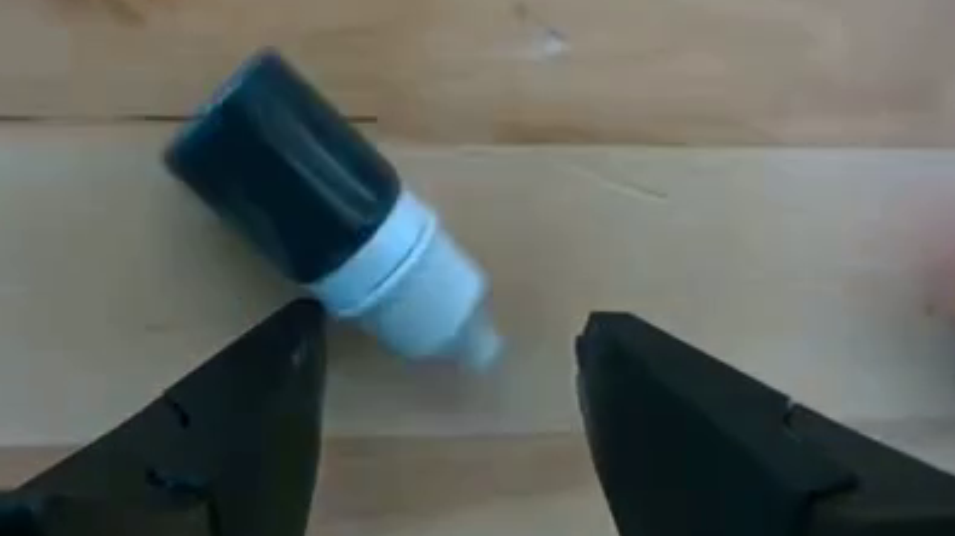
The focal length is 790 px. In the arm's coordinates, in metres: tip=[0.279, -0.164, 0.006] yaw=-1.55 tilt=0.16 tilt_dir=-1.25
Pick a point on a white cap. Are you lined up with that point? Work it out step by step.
White cap: at (412, 288)
Where the gripper would land: (456, 334)
Offset right in the image: about -0.008 m
Offset up in the image: about 0.011 m
Image right, in the arm's axes = (cos(yaw), sin(yaw)) = (cos(-1.55), sin(-1.55)) = (0.021, -1.000)
Image up, in the arm's axes = (-sin(yaw), cos(yaw)) = (1.000, 0.021)
Move = offset right * image right + offset up * image up = -0.008 * (0.021, -1.000) + 0.011 * (1.000, 0.021) = (0.011, 0.008) m
Goal = tip + move = (0.279, -0.164) + (0.011, 0.008) = (0.290, -0.156) m
Length of the move = sqrt(0.011^2 + 0.008^2) = 0.014 m
Lined up (within 0.02 m)? 0.014 < 0.02, so yes
